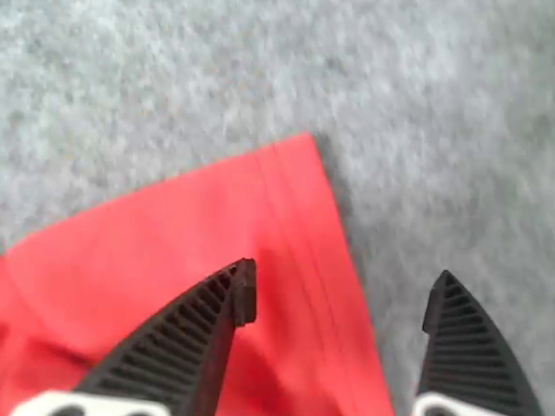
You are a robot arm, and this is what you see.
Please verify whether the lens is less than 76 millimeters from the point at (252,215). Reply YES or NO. NO.
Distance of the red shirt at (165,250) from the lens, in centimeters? 13.3 centimeters, roughly.
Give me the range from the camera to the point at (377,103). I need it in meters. 0.126 meters, roughly.
